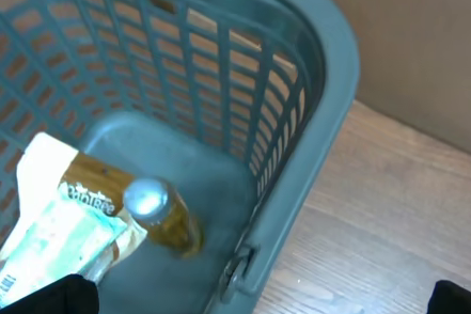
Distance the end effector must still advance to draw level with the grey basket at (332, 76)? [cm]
Around 11.6 centimeters to go.

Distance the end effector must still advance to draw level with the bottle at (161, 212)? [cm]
Around 13.9 centimeters to go.

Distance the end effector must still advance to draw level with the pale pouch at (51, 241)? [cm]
Around 19.8 centimeters to go.

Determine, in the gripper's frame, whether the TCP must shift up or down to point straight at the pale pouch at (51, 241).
To aim directly at the pale pouch at (51, 241), the end effector must shift, in its own frame, down.

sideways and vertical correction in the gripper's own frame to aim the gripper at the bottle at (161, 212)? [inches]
To center the bottle at (161, 212) on the tool axis, the gripper moves 2.7 inches to the left and 2.4 inches down.

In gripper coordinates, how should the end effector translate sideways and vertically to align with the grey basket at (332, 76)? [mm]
To line the gripper up with the grey basket at (332, 76) in its own frame, it should move 39 millimeters to the right and 37 millimeters up.

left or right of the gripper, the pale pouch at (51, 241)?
Easy: left.

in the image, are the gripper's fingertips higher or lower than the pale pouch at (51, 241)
The gripper's fingertips are lower in the image.

